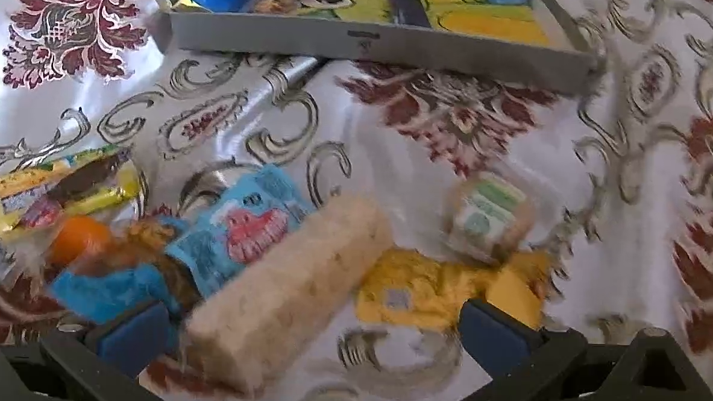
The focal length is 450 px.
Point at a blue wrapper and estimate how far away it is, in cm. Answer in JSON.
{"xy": [249, 227], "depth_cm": 24.4}
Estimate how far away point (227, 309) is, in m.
0.179
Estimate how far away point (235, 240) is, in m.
0.237
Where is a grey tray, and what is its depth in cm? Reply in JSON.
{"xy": [369, 43], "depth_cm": 32.7}
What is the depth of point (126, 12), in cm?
36.5
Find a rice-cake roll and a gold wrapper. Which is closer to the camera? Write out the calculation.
Rice-cake roll: pixel (296, 290), depth ≈ 18.8 cm
Gold wrapper: pixel (434, 287), depth ≈ 22.3 cm
Comparison: 18.8 < 22.3
Closer: rice-cake roll
